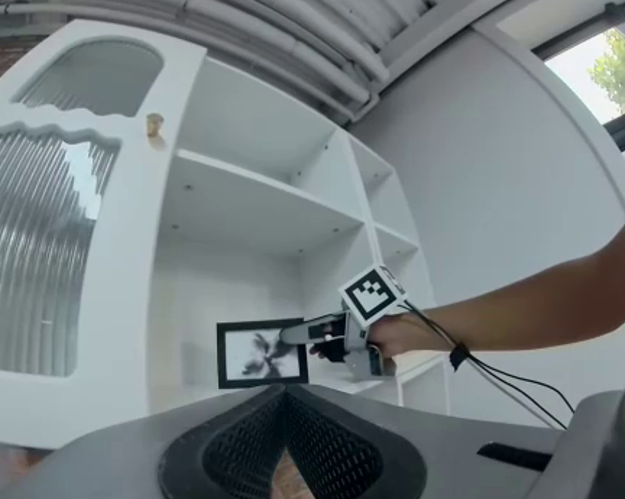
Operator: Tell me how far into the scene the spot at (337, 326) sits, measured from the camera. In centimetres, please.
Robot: 30.4 cm
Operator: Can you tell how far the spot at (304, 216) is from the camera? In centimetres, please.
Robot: 43.0 cm
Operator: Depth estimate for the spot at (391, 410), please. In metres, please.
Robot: 0.074 m
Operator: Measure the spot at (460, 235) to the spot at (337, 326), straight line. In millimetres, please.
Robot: 868 mm
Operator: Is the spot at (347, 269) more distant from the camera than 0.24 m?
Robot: yes
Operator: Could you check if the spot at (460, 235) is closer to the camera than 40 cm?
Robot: no
